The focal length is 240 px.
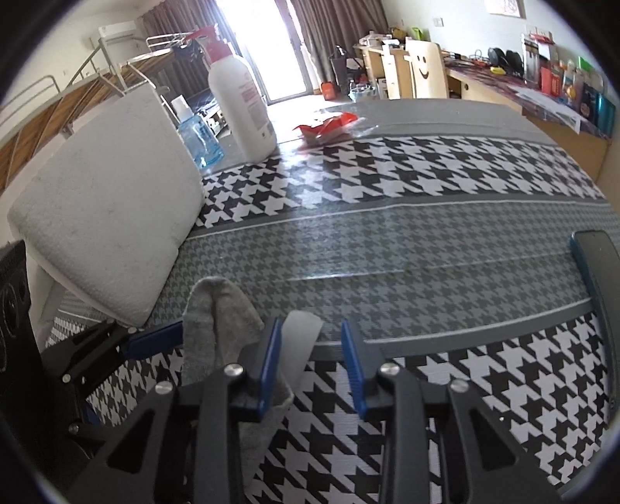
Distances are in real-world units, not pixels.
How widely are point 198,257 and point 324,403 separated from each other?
0.16m

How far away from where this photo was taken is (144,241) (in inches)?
6.64

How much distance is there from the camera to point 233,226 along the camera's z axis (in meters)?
0.21

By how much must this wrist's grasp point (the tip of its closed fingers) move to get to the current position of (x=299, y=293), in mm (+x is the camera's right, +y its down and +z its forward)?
(-8, -18, 22)

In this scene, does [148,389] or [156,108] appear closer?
[148,389]

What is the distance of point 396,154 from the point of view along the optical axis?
0.708ft

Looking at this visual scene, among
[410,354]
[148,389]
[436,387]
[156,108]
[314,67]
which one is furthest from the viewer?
[314,67]

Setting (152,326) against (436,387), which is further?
(152,326)

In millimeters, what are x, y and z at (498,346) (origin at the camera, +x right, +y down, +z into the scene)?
(104, 45, 95)

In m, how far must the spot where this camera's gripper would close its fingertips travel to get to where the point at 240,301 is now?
0.05

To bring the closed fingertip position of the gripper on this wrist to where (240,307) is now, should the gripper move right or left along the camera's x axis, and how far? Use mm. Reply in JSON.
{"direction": "left", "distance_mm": 44}

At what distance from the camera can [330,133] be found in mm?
246

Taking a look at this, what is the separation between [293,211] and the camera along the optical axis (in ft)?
0.66

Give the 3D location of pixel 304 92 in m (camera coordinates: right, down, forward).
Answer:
(-0.088, -2.616, 2.935)

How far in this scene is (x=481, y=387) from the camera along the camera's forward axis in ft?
0.28

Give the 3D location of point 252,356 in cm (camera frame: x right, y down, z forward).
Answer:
(-2.4, 3.8, 9.1)

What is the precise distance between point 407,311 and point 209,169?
0.33 m

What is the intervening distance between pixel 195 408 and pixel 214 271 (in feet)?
0.43

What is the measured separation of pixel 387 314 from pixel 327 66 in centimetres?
356.8

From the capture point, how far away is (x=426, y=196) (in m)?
0.17

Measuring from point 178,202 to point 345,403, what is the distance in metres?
0.23

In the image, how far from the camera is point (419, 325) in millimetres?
118

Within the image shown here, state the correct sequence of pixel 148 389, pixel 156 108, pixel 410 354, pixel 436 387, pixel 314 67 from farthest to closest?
pixel 314 67 → pixel 156 108 → pixel 148 389 → pixel 410 354 → pixel 436 387

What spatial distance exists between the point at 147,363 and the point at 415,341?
0.639ft

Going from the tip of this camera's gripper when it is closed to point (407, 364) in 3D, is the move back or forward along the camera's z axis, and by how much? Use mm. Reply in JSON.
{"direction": "back", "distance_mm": 21}

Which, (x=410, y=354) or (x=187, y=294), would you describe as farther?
(x=187, y=294)

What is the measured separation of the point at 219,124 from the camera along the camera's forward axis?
8.716ft
